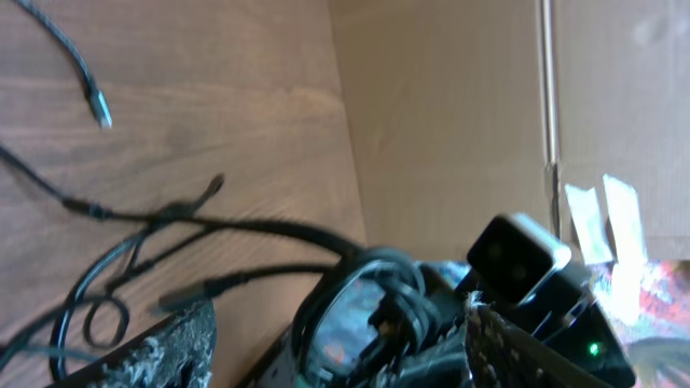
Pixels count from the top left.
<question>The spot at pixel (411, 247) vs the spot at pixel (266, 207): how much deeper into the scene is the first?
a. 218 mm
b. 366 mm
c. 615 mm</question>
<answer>b</answer>
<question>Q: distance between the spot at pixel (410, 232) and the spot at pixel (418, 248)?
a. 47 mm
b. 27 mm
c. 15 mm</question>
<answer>a</answer>
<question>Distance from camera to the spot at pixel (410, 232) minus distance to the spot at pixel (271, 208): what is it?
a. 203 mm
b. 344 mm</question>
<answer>b</answer>
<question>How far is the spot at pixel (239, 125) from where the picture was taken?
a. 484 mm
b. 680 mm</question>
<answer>a</answer>
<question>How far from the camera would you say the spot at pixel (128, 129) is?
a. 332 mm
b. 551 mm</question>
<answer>a</answer>
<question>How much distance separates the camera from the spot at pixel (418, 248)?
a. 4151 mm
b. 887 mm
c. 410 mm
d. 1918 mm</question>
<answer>b</answer>
